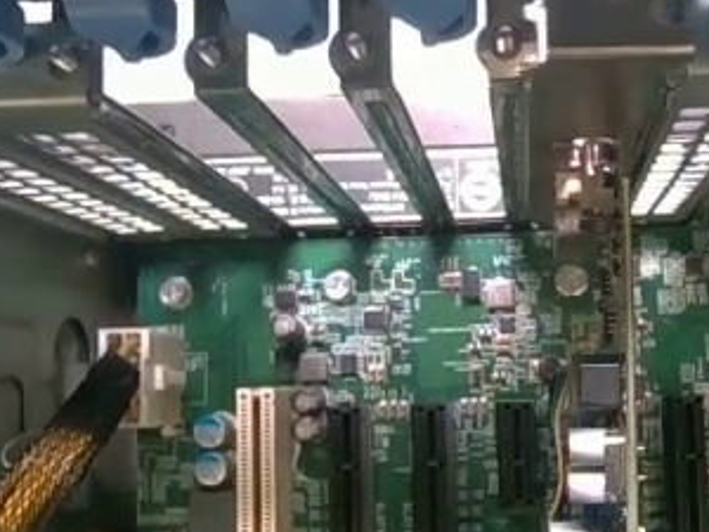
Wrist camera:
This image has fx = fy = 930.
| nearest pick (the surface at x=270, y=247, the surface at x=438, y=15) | surface at x=438, y=15 |
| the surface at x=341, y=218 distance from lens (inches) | 8.8 |
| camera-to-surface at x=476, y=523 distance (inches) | 8.8 |
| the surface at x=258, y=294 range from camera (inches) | 9.6 |
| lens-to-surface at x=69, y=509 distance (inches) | 8.6 |
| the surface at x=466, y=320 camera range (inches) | 9.1 |
